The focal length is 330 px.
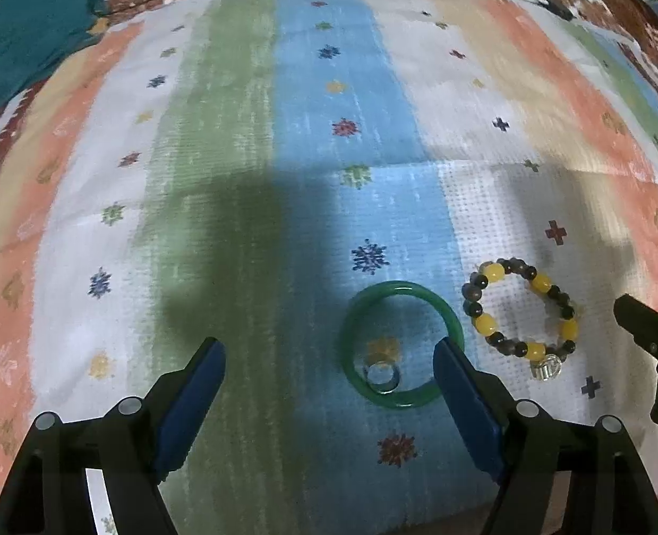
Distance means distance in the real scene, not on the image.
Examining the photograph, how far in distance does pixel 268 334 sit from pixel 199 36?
0.366 meters

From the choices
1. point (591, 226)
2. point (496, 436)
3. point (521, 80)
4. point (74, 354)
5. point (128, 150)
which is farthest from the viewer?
point (521, 80)

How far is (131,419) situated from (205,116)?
257 mm

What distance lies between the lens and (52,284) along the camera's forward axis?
0.626ft

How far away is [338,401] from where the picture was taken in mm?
169

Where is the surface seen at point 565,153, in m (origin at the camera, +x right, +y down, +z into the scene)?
(0.216, -0.102, 0.227)

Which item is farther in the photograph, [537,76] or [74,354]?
[537,76]

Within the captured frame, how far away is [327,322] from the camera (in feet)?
0.609

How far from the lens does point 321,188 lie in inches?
8.54

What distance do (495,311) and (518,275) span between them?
0.031m

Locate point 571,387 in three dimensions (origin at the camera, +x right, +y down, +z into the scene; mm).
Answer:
(159, 80, 161)

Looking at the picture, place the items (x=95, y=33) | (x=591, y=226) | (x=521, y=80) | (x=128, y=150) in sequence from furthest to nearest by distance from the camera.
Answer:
(x=95, y=33), (x=521, y=80), (x=128, y=150), (x=591, y=226)

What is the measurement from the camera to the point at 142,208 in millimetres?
214

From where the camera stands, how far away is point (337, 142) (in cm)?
23.4

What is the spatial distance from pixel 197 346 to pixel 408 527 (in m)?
0.165

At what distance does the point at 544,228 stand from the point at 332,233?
155 millimetres

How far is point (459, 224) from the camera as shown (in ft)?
0.667

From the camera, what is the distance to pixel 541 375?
0.545ft

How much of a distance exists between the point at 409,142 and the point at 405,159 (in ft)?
0.061

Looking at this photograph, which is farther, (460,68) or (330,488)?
(460,68)

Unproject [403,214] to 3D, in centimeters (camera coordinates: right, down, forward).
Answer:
(4.9, -3.5, 20.8)

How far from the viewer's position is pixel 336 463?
15.5 cm

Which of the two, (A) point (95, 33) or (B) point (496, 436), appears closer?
(B) point (496, 436)
